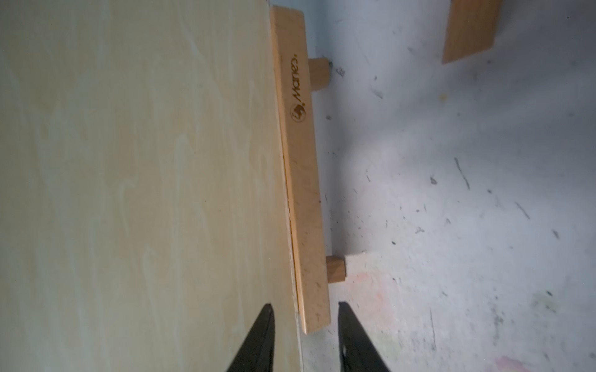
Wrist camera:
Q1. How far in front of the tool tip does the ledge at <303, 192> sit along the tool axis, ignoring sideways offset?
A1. 6.0 centimeters

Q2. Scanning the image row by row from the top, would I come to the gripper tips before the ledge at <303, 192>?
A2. nope

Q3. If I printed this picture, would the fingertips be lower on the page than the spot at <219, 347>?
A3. nope

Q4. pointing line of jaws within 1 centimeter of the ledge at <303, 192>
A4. nope

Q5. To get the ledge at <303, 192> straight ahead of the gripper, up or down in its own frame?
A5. up

